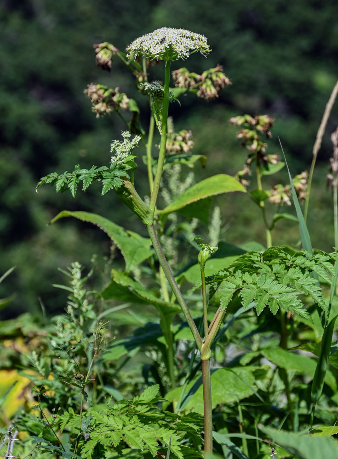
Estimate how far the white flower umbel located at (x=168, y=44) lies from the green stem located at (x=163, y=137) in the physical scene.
Close to 0.109 m.
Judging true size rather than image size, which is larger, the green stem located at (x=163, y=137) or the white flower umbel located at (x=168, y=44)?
The green stem is larger.
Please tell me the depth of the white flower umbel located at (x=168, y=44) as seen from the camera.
The camera is 0.891 m from the white flower umbel located at (x=168, y=44).
